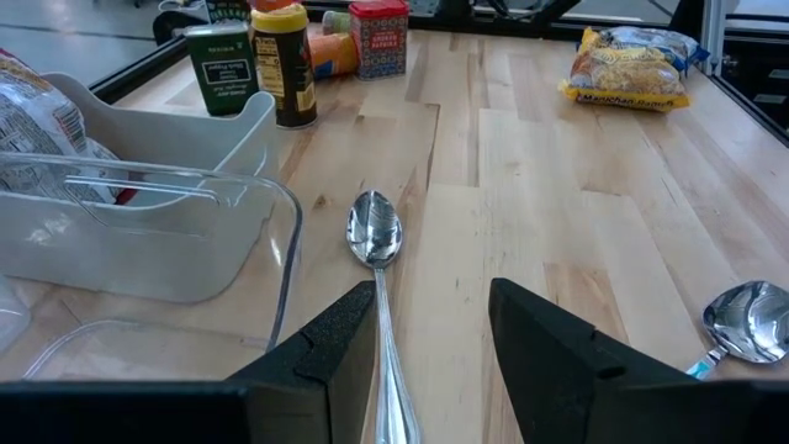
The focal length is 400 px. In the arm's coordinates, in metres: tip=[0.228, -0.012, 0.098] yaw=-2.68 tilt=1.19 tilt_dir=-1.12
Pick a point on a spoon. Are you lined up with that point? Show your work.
Spoon: at (374, 234)
Spot straight below the gripper: below the picture
Offset right in the picture: about -0.025 m
Offset up in the picture: about 0.130 m
Picture right, in the arm's axes = (cos(yaw), sin(yaw)) = (cos(-2.68), sin(-2.68)) = (-0.895, -0.445)
Picture up, in the arm's axes = (-sin(yaw), cos(yaw)) = (0.445, -0.895)
Move = offset right * picture right + offset up * picture up = -0.025 * (-0.895, -0.445) + 0.130 * (0.445, -0.895) = (0.080, -0.105) m
New position = tip + move = (0.228, -0.012) + (0.080, -0.105) = (0.308, -0.117) m
Distance to move = sqrt(0.080^2 + (-0.105)^2) = 0.132 m
Lined up (within 0.02 m)? 0.132 >= 0.02, so no
